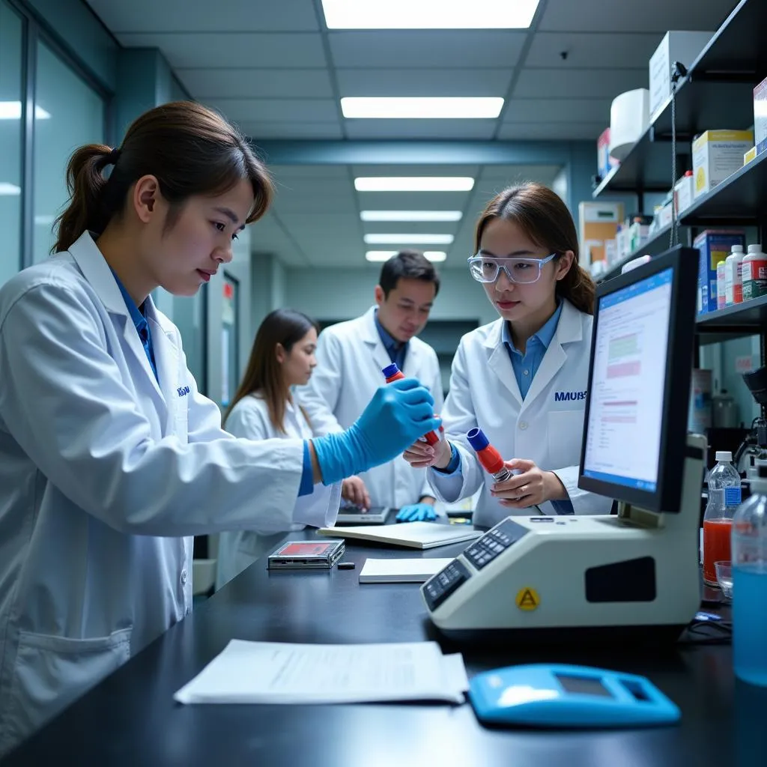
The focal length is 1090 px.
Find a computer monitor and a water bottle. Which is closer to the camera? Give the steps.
Computer monitor: pixel (640, 383), depth ≈ 117.9 cm
Water bottle: pixel (719, 514), depth ≈ 149.0 cm
Compare the depths: 117.9 < 149.0
Closer: computer monitor
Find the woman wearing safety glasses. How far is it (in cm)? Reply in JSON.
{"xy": [520, 365], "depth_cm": 200.1}
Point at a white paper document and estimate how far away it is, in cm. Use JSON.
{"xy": [327, 673], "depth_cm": 106.8}
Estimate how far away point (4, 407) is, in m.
1.275
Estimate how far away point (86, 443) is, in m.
1.218
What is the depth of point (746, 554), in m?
1.072
